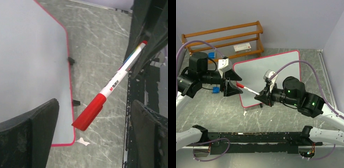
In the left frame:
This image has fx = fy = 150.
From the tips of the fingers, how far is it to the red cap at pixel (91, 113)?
1.3 cm
